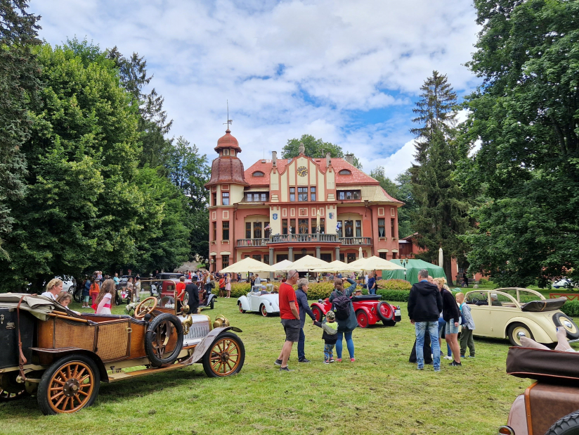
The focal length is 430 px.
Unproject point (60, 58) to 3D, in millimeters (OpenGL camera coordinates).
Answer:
(-11513, 7952, -21685)

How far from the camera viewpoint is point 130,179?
25.2 m

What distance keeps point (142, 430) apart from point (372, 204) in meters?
41.1

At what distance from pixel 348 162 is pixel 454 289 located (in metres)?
34.4

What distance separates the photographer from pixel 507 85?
2029cm

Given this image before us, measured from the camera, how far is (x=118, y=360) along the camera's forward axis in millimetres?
6400

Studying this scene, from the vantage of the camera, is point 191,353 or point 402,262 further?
point 402,262

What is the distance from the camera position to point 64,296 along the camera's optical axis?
6999 mm

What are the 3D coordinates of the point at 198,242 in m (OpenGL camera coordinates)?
(-11.06, -3.03, -52.63)

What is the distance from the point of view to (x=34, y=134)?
19.9 meters

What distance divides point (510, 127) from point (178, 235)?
100 feet

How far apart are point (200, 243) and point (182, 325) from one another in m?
45.9

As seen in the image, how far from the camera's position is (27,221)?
19.3 m

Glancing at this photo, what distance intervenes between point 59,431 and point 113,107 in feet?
70.9

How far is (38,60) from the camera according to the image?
67.8 feet

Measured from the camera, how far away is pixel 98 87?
2235 centimetres

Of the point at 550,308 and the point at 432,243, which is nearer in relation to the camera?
the point at 550,308

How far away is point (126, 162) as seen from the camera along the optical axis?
24.1 m

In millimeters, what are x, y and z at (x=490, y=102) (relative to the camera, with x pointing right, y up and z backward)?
(9762, 5592, -21150)

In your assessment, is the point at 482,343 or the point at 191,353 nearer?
the point at 191,353

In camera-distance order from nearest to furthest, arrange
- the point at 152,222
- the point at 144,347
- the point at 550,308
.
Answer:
the point at 144,347
the point at 550,308
the point at 152,222

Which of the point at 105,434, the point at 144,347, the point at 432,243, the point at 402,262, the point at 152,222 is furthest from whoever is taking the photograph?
the point at 432,243

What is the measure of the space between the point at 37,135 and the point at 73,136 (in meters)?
1.58
